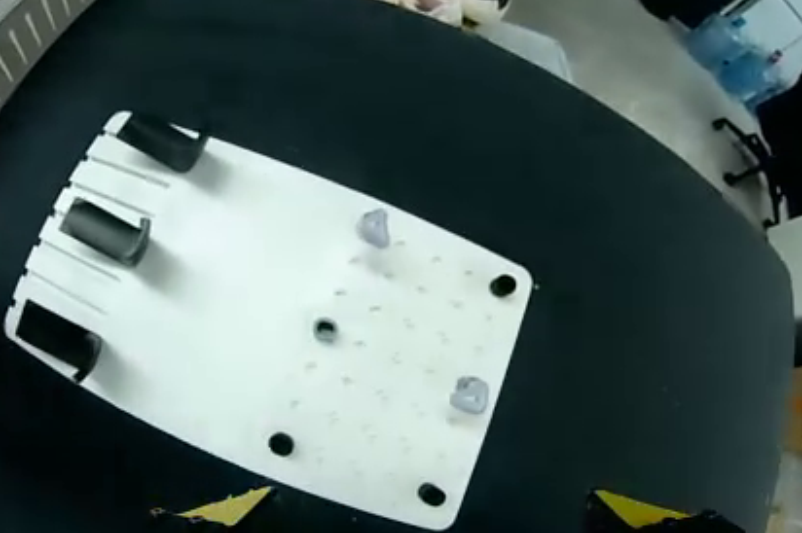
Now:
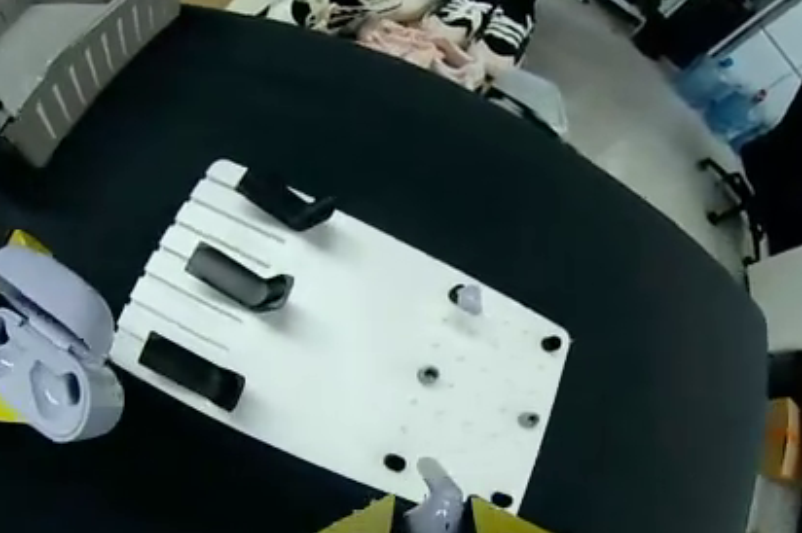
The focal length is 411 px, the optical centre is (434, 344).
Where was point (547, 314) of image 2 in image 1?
[498, 249]
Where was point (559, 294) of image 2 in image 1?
[519, 227]
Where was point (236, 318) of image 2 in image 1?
[114, 276]
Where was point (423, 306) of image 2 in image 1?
[327, 245]
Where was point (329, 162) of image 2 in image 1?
[232, 96]
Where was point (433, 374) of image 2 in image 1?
[329, 328]
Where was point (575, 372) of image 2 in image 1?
[538, 324]
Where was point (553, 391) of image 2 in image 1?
[508, 350]
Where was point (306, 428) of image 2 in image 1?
[182, 400]
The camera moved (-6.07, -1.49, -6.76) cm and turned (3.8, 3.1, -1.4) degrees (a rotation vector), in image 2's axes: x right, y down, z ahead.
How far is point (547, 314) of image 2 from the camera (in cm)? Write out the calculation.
Match in image 1: (498, 249)
Lens distortion: small
With the camera's turn undone = (498, 249) rotated by (-3.8, -3.1, 1.4) degrees = (477, 279)
Shift in x = 477 - 547 = -70 px
Pixels from centre = 477 - 434 = 43 px
Depth = (focal length * move right - pixels from centre * move ahead) / shift = (411 * (-6.07) - 43 * (-6.76)) / (-70) = (-2494.77 - (-290.68)) / (-70) = -2204.09 / (-70) = 31.5 cm
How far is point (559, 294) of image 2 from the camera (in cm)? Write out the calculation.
Match in image 1: (519, 227)
Lens distortion: small
With the camera's turn undone = (519, 227) rotated by (-3.8, -3.1, 1.4) degrees = (497, 259)
Shift in x = 497 - 559 = -62 px
Pixels from centre = 497 - 434 = 63 px
Depth = (focal length * move right - pixels from centre * move ahead) / shift = (411 * (-6.07) - 63 * (-6.76)) / (-62) = (-2494.77 - (-425.88)) / (-62) = -2068.89 / (-62) = 33.4 cm
